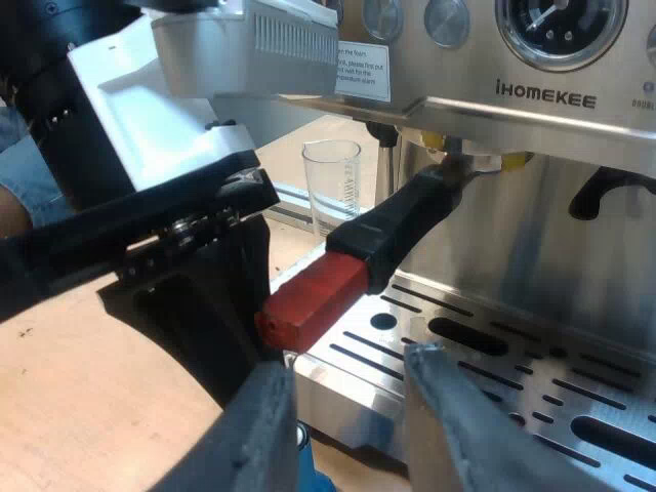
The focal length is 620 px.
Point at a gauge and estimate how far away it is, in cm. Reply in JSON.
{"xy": [555, 35], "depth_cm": 23.4}
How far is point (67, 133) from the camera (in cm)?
21.4
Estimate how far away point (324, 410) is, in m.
0.399
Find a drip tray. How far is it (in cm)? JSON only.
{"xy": [579, 395], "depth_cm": 36.6}
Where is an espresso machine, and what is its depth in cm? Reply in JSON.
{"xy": [531, 284], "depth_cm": 41.8}
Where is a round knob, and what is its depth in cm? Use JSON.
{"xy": [387, 30], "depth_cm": 27.1}
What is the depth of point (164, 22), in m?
0.194
